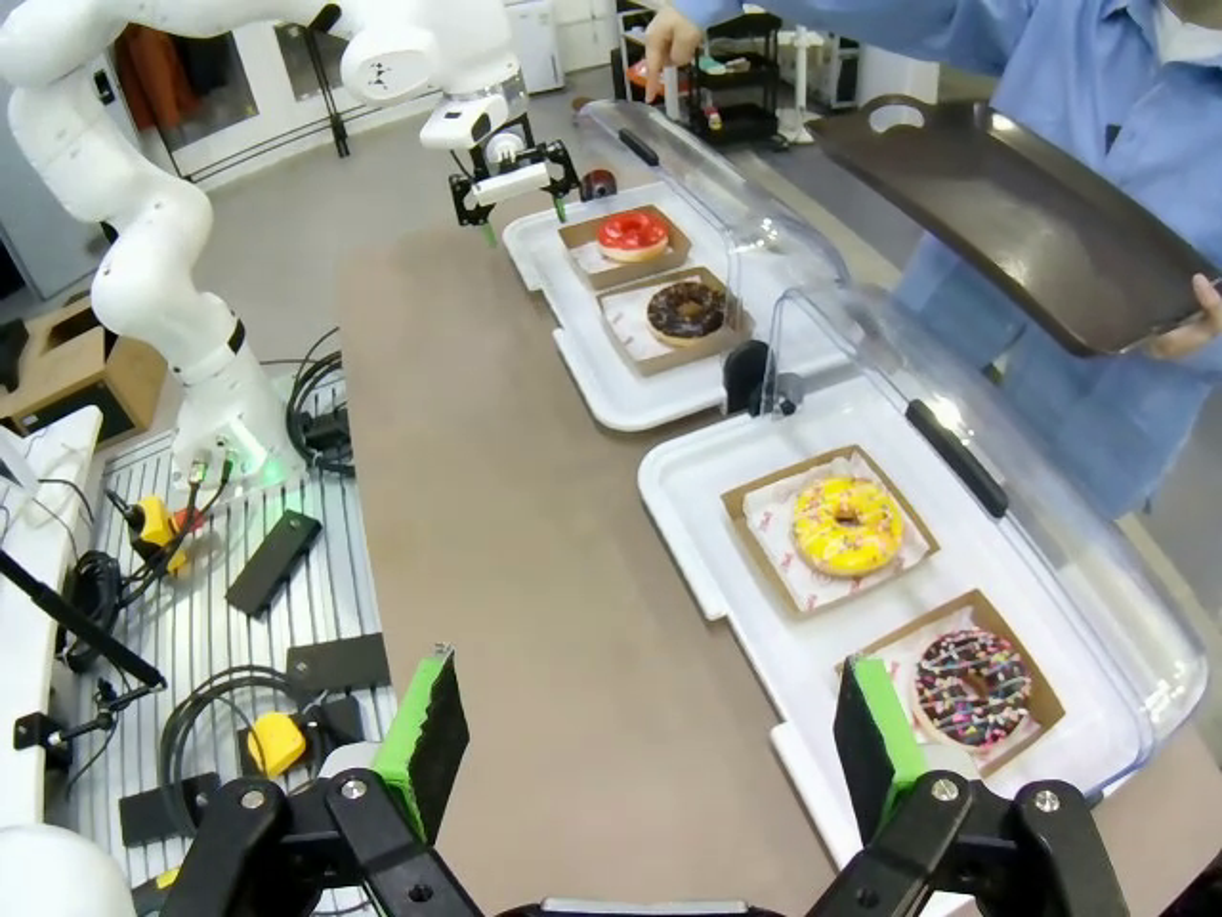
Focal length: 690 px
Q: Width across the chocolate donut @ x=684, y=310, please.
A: 3.5 inches
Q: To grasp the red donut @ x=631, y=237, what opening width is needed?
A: 3.5 inches
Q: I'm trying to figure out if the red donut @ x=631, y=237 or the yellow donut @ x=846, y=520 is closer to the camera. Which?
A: The yellow donut
